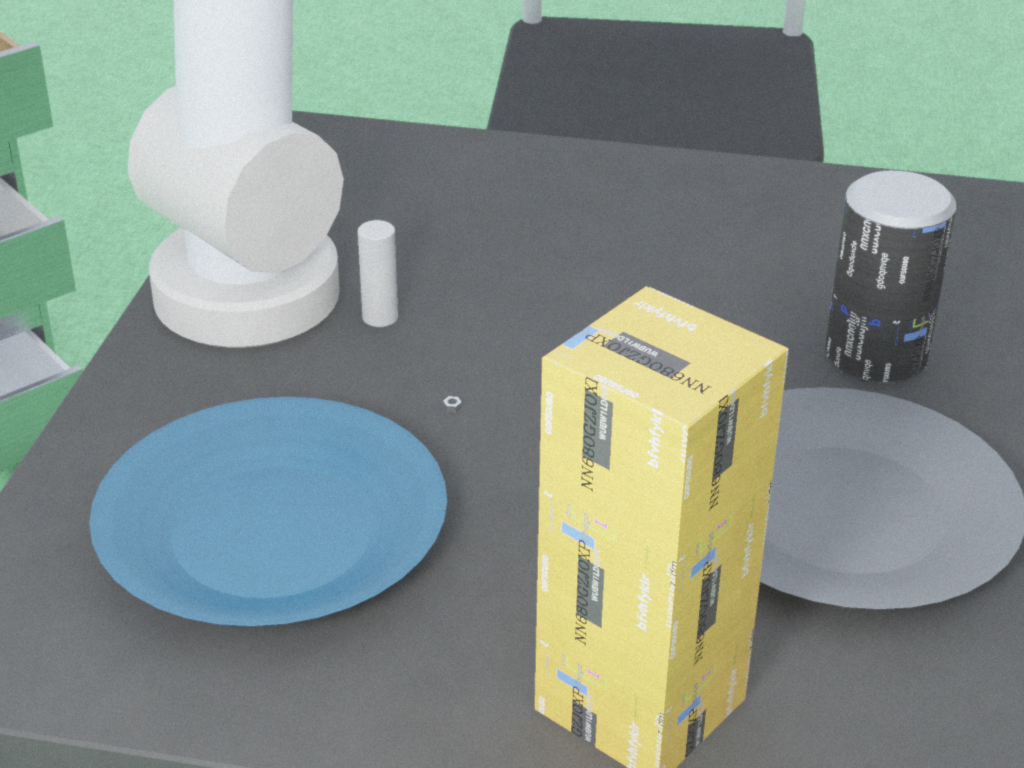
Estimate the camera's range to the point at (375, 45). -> Depth: 352.6 centimeters.
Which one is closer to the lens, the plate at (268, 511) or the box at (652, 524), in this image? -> It looks like the box is nearer.
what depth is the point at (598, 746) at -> It's roughly 84.5 centimeters from the lens.
